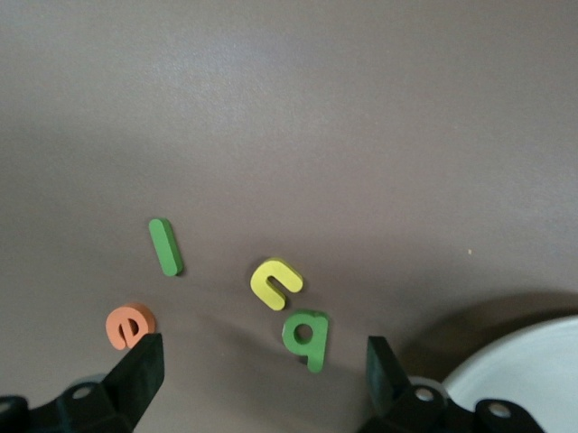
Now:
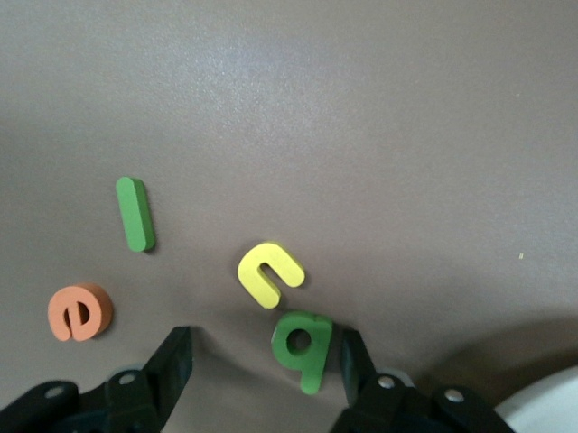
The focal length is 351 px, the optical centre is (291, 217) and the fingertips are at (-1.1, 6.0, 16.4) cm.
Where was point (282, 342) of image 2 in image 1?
[290, 334]
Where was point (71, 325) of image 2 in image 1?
[125, 337]
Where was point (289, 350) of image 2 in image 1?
[296, 340]
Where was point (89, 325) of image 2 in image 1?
[139, 335]
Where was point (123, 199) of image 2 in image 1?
[155, 236]
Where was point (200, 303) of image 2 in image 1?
[223, 310]
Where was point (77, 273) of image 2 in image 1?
[124, 296]
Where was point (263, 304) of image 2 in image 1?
[273, 307]
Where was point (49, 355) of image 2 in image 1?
[109, 362]
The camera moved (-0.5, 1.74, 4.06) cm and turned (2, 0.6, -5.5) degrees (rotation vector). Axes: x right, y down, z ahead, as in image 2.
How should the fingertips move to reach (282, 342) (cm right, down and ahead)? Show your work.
Same point in image 1: (290, 334)
Lens distortion: small
Corrected for the turn = (290, 334) rotated by (-2, -0.6, 5.5) degrees = (274, 347)
Parallax in x = 274 - 282 = -8 px, too small to triangulate
Depth by eye ≈ 14.9 cm
Right of the camera = (x - centre x) · depth / focal length = (282 - 291) · 14.9 / 351 = -0.4 cm
Down from the camera = (y - centre y) · depth / focal length = (342 - 217) · 14.9 / 351 = 5.3 cm
From the fingertips = (right, down, depth) - fingertips = (-0.4, 5.3, 14.9) - (-1.1, 6.0, 16.4) = (0.7, -0.7, -1.5) cm
If I closed now, would that point be between the fingertips? yes
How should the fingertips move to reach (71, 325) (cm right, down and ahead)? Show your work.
Same point in image 1: (125, 337)
Lens distortion: small
Corrected for the turn = (125, 337) rotated by (-2, -0.6, 5.5) degrees = (107, 334)
Parallax in x = 107 - 71 = 36 px
Pixels from centre = 107 - 291 = -184 px
Depth = (focal length · move right - pixels from centre · move ahead) / parallax = (351 · (-0.5) - (-184) · 4.06) / 36 = (-175.5 - (-747.04)) / 36 = 571.54 / 36 = 15.9 cm
Right of the camera = (x - centre x) · depth / focal length = (71 - 291) · 15.9 / 351 = -10.0 cm
Down from the camera = (y - centre y) · depth / focal length = (325 - 217) · 15.9 / 351 = 4.9 cm
From the fingertips = (right, down, depth) - fingertips = (-10.0, 4.9, 15.9) - (-1.1, 6.0, 16.4) = (-8.9, -1.1, -0.5) cm
If I closed now, would that point be between the fingertips? no
